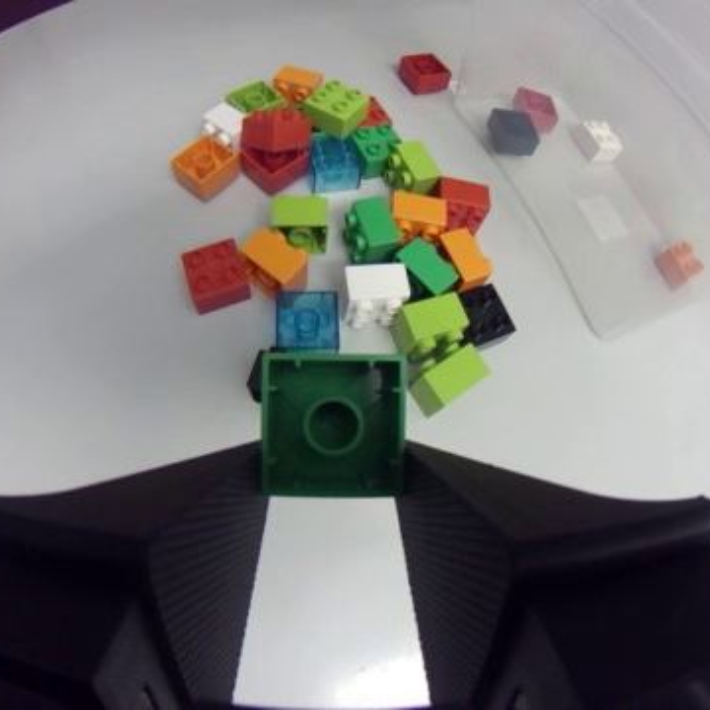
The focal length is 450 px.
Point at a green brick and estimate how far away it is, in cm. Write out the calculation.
Position in the image: (332, 419)
Edge pixels: (332, 354), (332, 496)
Size in the image = 496 - 354 = 142 px
Real size ≈ 3.3 cm
Distance from the camera = focal length · real size / size in the image = 450 · 3.3 / 142 = 10.5 cm
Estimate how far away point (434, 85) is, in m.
0.323
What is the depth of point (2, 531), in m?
0.036
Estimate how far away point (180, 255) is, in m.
0.257
